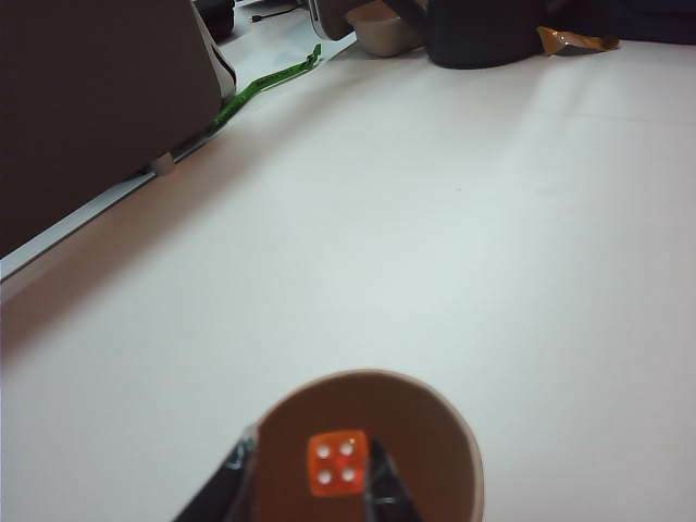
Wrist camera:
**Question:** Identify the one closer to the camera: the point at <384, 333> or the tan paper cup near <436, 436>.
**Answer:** The tan paper cup near <436, 436>

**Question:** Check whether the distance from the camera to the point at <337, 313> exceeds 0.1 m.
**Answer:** Yep

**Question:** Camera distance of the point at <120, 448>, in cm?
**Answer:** 27.3 cm

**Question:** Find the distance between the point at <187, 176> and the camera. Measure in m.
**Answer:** 0.510 m

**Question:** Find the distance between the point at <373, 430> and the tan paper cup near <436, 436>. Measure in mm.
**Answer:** 24 mm

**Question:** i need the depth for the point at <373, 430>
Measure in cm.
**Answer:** 17.0 cm

